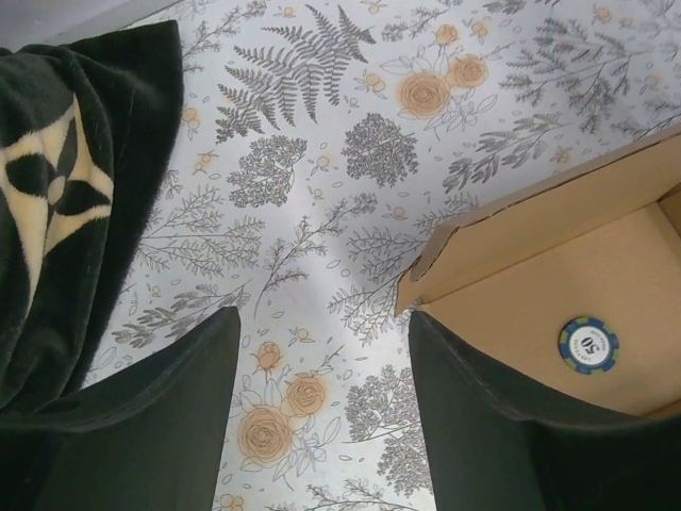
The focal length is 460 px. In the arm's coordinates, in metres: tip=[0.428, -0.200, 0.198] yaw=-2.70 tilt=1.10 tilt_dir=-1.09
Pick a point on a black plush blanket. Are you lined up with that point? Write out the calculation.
Black plush blanket: at (28, 133)
Going straight down, the gripper lands at: (350, 344)
Error right in the image ≈ -0.210 m
Error up in the image ≈ 0.134 m
Image right, in the arm's axes = (cos(yaw), sin(yaw)) = (cos(-2.70), sin(-2.70)) = (-0.904, -0.427)
Image up, in the arm's axes = (-sin(yaw), cos(yaw)) = (0.427, -0.904)
Move = error right × image right + error up × image up = -0.210 × (-0.904, -0.427) + 0.134 × (0.427, -0.904) = (0.247, -0.031) m
Goal = tip + move = (0.428, -0.200) + (0.247, -0.031) = (0.675, -0.231) m
Length of the move = √(0.247² + (-0.031)²) = 0.249 m
Lined up (within 0.02 m)? 0.249 ≥ 0.02, so no
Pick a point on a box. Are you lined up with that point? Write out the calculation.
Box: at (604, 245)
Going straight down, the gripper lands at: (350, 344)
Error right in the image ≈ 0.187 m
Error up in the image ≈ 0.071 m
Image right, in the arm's axes = (cos(yaw), sin(yaw)) = (cos(-2.70), sin(-2.70)) = (-0.904, -0.427)
Image up, in the arm's axes = (-sin(yaw), cos(yaw)) = (0.427, -0.904)
Move = error right × image right + error up × image up = 0.187 × (-0.904, -0.427) + 0.071 × (0.427, -0.904) = (-0.139, -0.144) m
Goal = tip + move = (0.428, -0.200) + (-0.139, -0.144) = (0.289, -0.344) m
Length of the move = √((-0.139)² + (-0.144)²) = 0.200 m
Lined up (within 0.02 m)? 0.200 ≥ 0.02, so no
